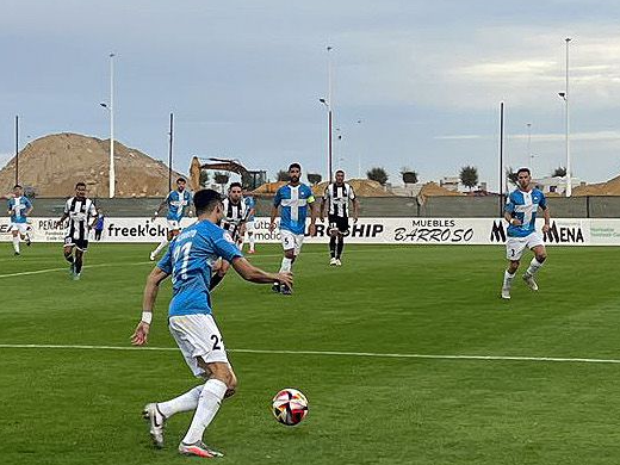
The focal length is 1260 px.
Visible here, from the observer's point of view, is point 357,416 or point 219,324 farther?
point 219,324

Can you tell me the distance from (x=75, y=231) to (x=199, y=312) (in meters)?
20.7

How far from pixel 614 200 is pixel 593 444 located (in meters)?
58.3

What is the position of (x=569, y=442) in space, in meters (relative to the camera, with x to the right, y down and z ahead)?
(1.92, 1.56, 9.28)

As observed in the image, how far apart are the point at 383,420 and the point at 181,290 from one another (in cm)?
220

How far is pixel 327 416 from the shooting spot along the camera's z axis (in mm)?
10640

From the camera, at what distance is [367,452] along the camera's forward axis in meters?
9.11

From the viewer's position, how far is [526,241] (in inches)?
898

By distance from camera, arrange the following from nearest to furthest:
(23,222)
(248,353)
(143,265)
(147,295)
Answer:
1. (147,295)
2. (248,353)
3. (143,265)
4. (23,222)

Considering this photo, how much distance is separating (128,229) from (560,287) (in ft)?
120

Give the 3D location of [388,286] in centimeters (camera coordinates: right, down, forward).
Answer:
(160, 110, 2574)

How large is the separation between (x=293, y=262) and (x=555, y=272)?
22.5 ft

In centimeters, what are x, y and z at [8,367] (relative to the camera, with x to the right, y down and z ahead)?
(-324, 145, 1426)

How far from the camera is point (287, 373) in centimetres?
1341

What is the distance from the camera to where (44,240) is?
58.0 meters

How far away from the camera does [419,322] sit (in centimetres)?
1848

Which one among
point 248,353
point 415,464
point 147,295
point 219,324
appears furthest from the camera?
point 219,324

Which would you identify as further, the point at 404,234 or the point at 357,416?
the point at 404,234

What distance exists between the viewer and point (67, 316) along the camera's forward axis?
66.7 ft

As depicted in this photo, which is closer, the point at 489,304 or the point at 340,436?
the point at 340,436

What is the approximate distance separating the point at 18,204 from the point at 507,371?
29.9 meters

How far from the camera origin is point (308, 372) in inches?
529

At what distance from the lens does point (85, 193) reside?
29391 mm
